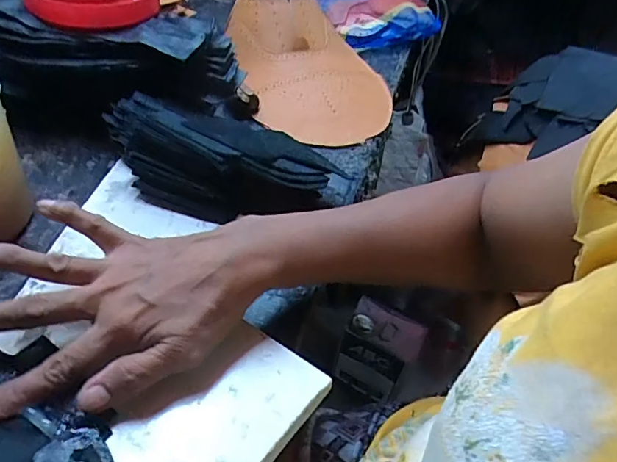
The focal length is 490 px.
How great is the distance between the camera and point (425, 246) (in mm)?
346

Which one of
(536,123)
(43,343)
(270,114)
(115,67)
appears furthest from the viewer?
(536,123)

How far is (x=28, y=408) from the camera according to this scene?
0.263 m

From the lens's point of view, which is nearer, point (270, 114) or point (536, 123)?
point (270, 114)

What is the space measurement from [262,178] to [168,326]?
0.489ft

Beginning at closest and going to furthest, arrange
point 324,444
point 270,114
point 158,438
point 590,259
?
point 590,259
point 158,438
point 324,444
point 270,114

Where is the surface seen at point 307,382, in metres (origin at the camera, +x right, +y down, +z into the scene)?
(-0.001, 0.091, 0.297)

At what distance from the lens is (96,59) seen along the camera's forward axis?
1.451ft

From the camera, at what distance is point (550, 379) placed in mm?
161

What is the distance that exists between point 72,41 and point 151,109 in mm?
106

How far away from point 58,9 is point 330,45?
32.4 centimetres

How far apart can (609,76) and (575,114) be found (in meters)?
0.080

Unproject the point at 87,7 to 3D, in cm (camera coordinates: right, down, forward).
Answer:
(-19.4, -19.6, 42.5)

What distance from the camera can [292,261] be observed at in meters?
0.304

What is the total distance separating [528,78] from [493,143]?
0.143 metres

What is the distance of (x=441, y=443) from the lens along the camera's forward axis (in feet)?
0.615

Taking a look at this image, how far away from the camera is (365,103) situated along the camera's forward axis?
1.870 feet

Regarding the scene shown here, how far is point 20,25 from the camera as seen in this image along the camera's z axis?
429 millimetres

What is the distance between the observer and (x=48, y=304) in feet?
0.895

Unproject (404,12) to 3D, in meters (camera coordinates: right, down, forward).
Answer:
(0.142, -0.324, 0.727)

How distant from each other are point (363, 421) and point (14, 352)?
0.242 metres

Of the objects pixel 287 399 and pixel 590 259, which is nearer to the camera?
pixel 590 259

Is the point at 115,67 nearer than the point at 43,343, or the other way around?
the point at 43,343
